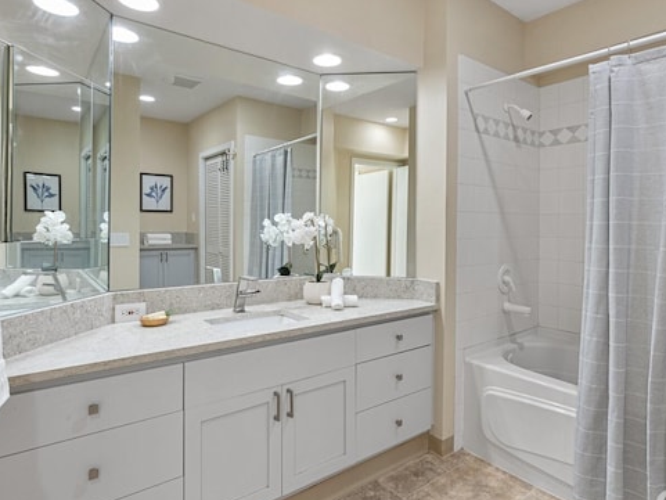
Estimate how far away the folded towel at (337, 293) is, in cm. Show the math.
Opposite edges: (337, 277), (337, 309)
Physical span ≈ 17.7 cm
Apparent span = 309 - 277 = 32 px
Focal length ≈ 410 px
Depth = focal length · physical span / apparent span = 410 · 17.7 / 32 = 226.8 cm
